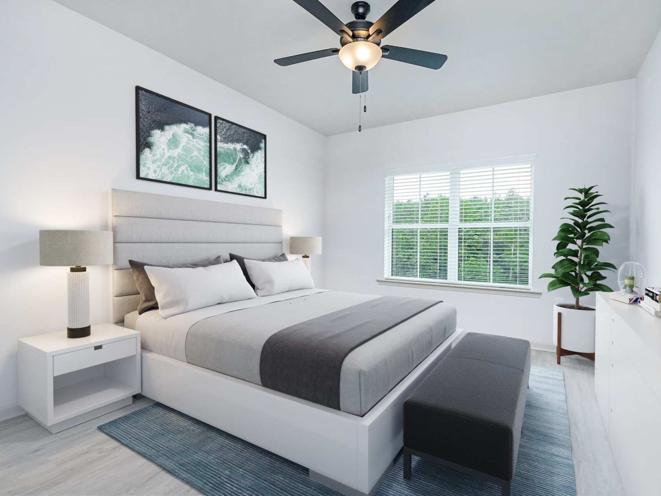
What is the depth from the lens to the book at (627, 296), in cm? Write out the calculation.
Edges: (609, 294), (639, 300)
Real size parallel to the image plane ~ 19.5 cm
Apparent size = sqrt((639 - 609)**2 + (300 - 294)**2) = 31 px
Focal length ~ 350 px
Depth = focal length * real size / apparent size = 350 * 19.5 / 31 = 220.2 cm
